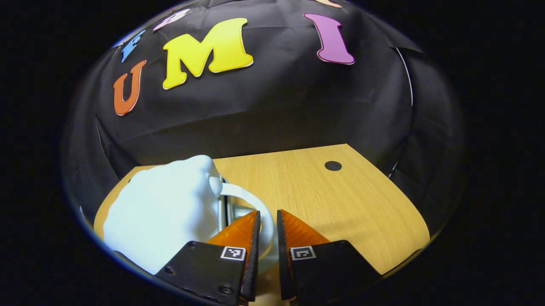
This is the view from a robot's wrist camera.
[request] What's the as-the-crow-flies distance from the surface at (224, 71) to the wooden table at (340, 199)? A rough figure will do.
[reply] approx. 502 mm
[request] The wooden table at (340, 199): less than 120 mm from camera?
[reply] no
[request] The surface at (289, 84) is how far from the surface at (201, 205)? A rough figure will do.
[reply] approx. 408 mm
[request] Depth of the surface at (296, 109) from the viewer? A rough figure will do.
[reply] approx. 403 mm
